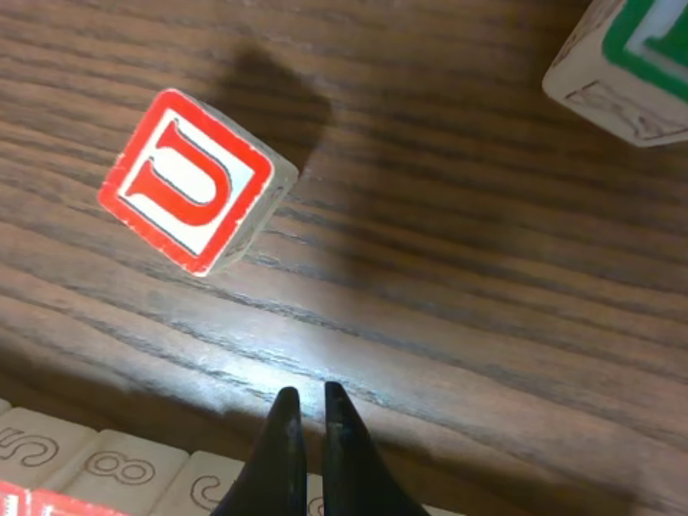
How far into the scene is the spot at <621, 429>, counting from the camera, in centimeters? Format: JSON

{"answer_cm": 12.7}

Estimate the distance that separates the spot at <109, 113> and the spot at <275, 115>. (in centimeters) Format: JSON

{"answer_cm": 4.8}

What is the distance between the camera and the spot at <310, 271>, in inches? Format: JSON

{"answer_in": 5.0}

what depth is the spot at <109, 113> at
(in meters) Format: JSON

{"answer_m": 0.124}

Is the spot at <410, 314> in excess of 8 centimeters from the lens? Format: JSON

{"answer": true}

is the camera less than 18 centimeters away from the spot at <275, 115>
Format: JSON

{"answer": true}

